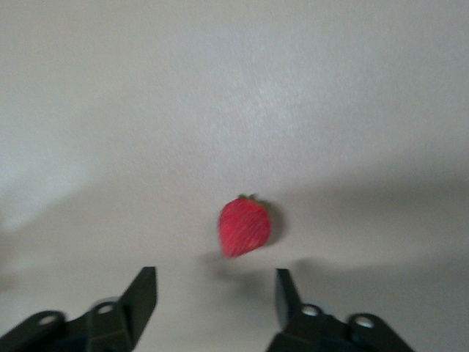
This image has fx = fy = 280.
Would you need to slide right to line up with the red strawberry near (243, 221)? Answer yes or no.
Yes

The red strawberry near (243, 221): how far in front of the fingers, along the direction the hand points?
0.011 m

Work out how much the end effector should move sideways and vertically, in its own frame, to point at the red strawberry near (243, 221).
0.015 m to the right, 0.032 m up

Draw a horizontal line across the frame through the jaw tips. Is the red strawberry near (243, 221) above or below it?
Above

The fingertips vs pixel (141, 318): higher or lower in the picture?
Higher

